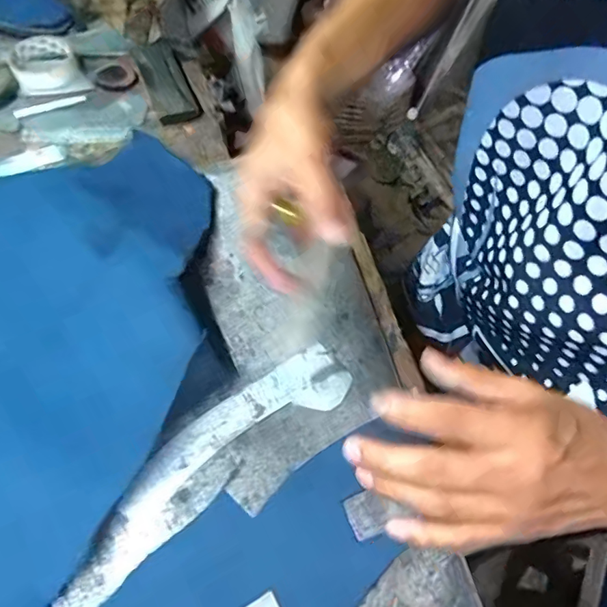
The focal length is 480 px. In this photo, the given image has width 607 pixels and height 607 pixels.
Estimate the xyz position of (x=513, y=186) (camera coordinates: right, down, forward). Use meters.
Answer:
(0.139, -0.078, 0.314)

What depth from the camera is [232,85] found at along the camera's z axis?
1.024 metres

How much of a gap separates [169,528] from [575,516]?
281 mm

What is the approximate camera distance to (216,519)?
1.238 feet

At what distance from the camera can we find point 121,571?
0.362m

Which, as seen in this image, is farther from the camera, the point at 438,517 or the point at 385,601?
the point at 385,601

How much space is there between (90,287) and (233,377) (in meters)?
0.173

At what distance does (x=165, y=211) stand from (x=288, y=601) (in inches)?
14.25

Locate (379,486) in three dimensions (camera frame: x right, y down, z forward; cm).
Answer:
(4.1, 10.0, 26.8)

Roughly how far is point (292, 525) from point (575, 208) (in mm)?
299

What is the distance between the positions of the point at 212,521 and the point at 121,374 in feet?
0.612

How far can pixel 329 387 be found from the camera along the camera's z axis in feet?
1.398

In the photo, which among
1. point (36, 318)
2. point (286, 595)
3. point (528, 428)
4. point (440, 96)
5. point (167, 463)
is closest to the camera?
point (528, 428)

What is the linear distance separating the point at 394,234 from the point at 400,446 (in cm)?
145.8

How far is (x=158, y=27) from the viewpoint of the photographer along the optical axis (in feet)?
2.374

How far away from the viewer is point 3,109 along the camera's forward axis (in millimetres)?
588

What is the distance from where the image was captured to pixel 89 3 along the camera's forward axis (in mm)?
742

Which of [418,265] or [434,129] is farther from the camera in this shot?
[434,129]

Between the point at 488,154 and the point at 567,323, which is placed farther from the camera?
the point at 488,154

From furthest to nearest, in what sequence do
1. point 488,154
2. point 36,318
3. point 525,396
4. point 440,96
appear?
point 440,96 > point 36,318 > point 488,154 > point 525,396

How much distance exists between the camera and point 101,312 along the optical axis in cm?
47.3

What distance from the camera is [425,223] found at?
1.662 meters

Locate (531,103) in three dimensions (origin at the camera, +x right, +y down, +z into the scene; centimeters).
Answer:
(12.6, -11.1, 26.0)
